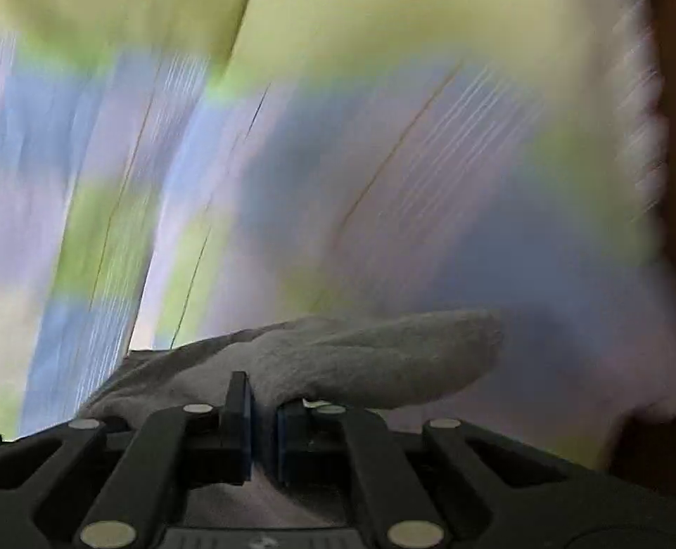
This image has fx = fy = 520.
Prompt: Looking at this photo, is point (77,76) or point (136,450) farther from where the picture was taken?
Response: point (77,76)

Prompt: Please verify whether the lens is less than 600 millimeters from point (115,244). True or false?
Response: false

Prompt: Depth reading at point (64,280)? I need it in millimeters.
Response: 702 millimeters

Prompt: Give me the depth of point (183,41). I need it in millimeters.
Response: 745 millimeters

